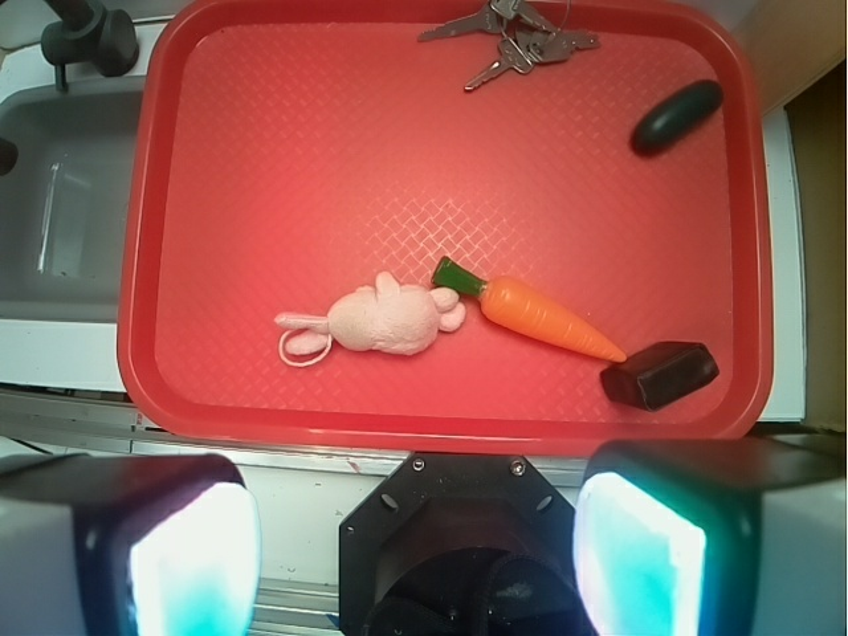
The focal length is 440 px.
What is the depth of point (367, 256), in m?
0.312
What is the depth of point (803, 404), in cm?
30.2
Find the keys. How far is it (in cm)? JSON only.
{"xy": [510, 37], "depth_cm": 31.9}
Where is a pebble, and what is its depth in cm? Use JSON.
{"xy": [679, 117], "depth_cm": 29.4}
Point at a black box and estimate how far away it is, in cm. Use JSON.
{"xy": [661, 376], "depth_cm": 24.8}
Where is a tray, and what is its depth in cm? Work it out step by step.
Pixel: (141, 359)
Edge pixels: (127, 228), (767, 228)
Span in pixels = 767 - 127 = 640 px
Physical span ≈ 45.3 cm
Depth = focal length * physical span / span in pixels = 440 * 45.3 / 640 = 31.1 cm
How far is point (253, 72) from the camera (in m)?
0.325
